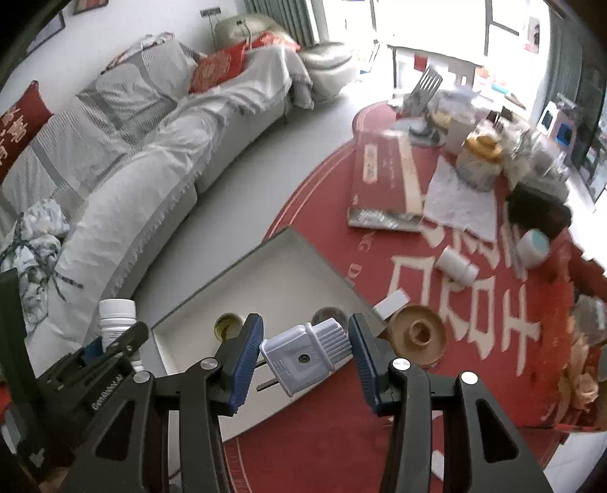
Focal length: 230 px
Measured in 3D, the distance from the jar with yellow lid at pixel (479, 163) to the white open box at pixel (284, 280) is 16.9 in.
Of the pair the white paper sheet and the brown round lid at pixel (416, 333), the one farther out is the white paper sheet.
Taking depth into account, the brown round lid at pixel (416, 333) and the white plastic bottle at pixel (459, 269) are 4.5 in apart.
